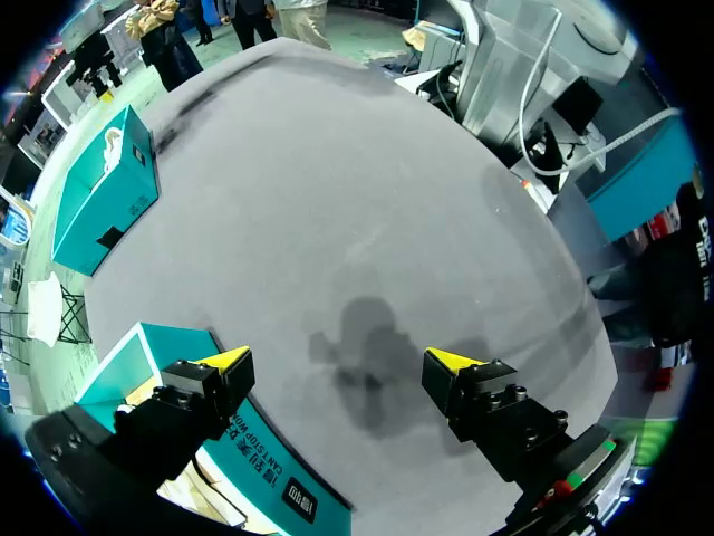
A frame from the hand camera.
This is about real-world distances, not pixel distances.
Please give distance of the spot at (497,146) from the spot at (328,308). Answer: ~33.0 in
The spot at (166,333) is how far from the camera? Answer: ~7.8 in
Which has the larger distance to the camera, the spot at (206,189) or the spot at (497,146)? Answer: the spot at (497,146)
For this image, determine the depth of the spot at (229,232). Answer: ~13.5 in
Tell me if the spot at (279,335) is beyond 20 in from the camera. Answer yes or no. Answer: no
